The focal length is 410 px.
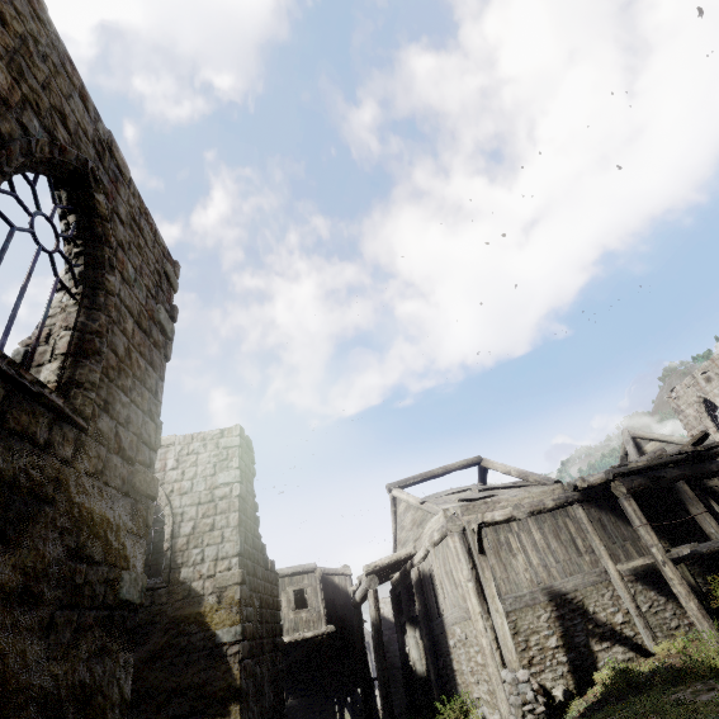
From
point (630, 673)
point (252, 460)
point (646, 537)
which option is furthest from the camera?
point (252, 460)

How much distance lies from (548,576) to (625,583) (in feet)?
8.50

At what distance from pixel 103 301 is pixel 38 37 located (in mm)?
3056

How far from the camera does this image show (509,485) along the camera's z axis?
16166mm

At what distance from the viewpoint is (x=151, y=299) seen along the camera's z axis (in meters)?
6.94

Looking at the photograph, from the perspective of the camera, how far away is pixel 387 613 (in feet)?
101

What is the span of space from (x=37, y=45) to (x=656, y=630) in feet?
62.7

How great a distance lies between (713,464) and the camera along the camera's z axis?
14055 millimetres

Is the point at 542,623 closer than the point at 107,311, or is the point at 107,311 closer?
the point at 107,311

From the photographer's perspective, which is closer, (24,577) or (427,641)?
(24,577)

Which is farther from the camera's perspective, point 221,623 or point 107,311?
point 221,623

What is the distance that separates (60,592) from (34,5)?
21.0ft

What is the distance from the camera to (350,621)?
23.4 metres

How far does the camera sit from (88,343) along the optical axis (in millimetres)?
4907

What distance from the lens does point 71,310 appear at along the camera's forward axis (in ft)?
16.5

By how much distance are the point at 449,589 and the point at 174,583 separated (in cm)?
867

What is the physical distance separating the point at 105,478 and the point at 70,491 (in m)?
0.69

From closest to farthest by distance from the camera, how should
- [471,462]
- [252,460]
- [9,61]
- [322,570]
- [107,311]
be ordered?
1. [9,61]
2. [107,311]
3. [252,460]
4. [471,462]
5. [322,570]

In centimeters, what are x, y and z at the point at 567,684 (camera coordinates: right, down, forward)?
(577, 896, 1135)

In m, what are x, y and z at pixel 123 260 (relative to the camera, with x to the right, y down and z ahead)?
(-3.51, -1.49, 6.08)

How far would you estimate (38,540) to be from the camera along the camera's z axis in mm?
3694

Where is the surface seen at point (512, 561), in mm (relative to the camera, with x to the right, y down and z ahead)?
(4982, 6503, 13222)

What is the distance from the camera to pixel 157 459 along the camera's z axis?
13545 mm
